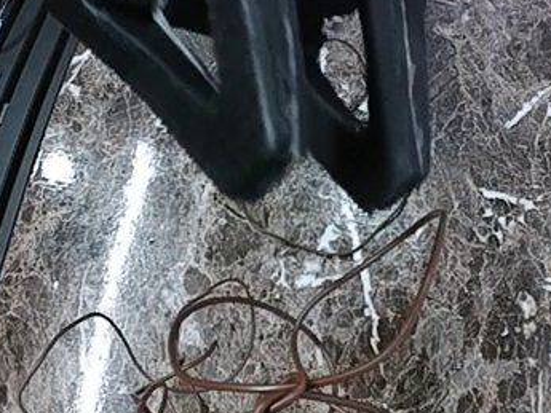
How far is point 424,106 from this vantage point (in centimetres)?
9.6

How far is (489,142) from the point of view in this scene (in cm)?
34.9

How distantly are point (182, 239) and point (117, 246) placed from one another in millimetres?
41

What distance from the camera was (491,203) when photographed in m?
0.33

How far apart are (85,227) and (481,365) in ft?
0.84

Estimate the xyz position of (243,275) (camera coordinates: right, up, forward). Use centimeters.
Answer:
(-1.9, -4.0, 32.0)

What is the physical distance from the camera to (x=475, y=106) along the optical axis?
36.0 cm

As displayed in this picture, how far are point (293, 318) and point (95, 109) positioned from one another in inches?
7.80

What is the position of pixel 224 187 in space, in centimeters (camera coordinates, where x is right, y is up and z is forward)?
(-0.7, 0.3, 7.9)

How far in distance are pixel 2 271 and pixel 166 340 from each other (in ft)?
0.39

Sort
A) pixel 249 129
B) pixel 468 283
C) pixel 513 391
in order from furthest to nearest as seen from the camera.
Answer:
pixel 468 283 > pixel 513 391 > pixel 249 129

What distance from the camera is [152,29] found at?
103mm

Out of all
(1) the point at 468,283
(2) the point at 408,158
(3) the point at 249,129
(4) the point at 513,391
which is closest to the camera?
(3) the point at 249,129

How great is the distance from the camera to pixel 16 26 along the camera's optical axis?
0.40 m

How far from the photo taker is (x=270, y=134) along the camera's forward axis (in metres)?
0.07

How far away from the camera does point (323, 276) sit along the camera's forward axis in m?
0.32

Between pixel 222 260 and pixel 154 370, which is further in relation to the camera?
pixel 222 260

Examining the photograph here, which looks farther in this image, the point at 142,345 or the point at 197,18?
the point at 142,345

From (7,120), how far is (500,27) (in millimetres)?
382

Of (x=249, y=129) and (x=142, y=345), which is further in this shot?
(x=142, y=345)

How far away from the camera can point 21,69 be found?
38.5 cm

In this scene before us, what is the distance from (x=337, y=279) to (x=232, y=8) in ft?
0.84

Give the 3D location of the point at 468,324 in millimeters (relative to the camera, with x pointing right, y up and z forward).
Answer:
(114, -70, 305)
